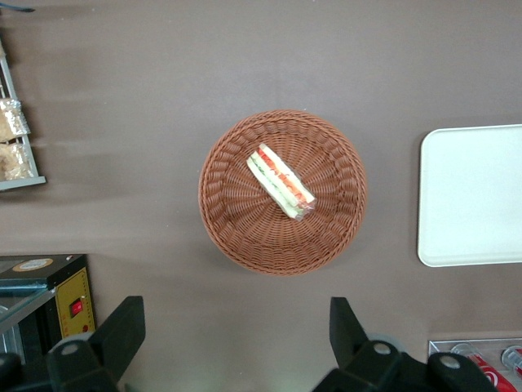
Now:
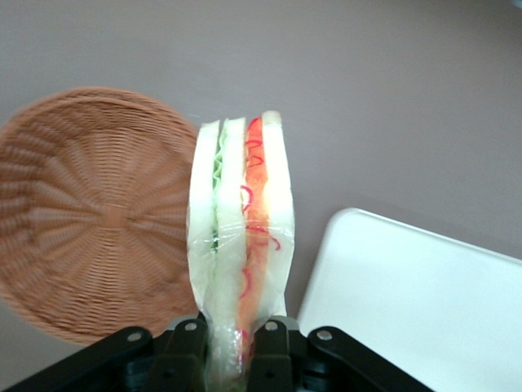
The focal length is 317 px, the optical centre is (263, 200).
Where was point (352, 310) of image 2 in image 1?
[453, 198]
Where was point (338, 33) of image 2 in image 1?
[384, 10]
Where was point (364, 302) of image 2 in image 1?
[460, 190]
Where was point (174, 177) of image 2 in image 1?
[308, 154]
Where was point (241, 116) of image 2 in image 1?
[336, 97]
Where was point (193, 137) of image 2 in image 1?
[321, 124]
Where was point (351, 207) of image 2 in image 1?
[433, 130]
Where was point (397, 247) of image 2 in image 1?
[472, 145]
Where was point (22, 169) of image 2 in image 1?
[216, 185]
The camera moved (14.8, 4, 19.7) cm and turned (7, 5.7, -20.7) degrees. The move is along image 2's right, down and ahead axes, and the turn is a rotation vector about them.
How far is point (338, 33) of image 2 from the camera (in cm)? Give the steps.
Match in image 1: (384, 10)
Lens distortion: small
Corrected for the turn = (384, 10) rotated by (-7, -5.7, 20.7) degrees = (391, 108)
Shift in y = 108 - 33 = 75 px
Pixels from centre = 108 - 200 = -92 px
Depth = (focal length * move down - pixels from centre * move ahead) / shift = (317 * 4 - (-92) * 19.7) / 75 = (1268 - (-1812.4)) / 75 = 3080.4 / 75 = 41.1 cm
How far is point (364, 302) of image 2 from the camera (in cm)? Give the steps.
Match in image 1: (460, 190)
Lens distortion: small
Corrected for the turn = (460, 190) rotated by (-7, -5.7, 20.7) degrees = (407, 290)
Shift in x = 407 - 364 = 43 px
Pixels from centre = 407 - 263 = 144 px
Depth = (focal length * move right - pixels from centre * move ahead) / shift = (317 * 14.8 - 144 * 19.7) / 43 = (4691.6 - 2836.8) / 43 = 1854.8 / 43 = 43.1 cm
